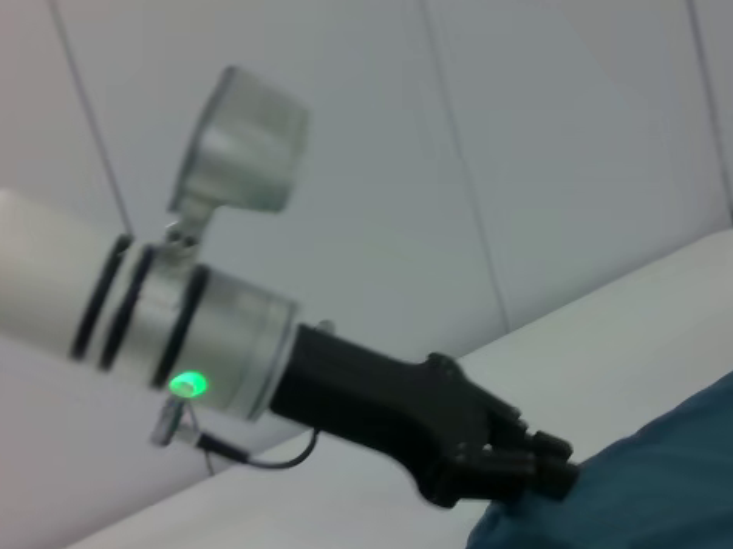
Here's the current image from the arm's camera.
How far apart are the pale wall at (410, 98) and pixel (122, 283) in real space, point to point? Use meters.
0.629
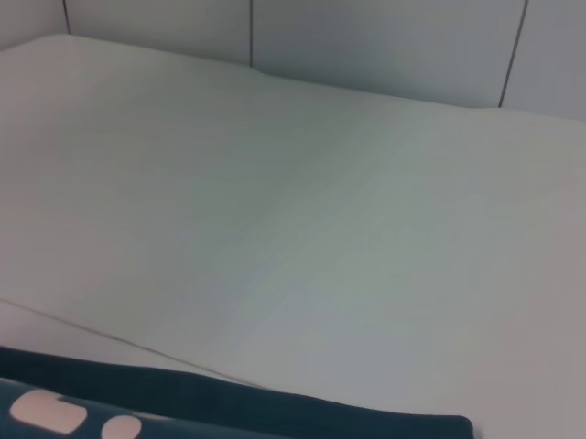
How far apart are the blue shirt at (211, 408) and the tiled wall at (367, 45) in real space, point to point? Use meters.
0.618
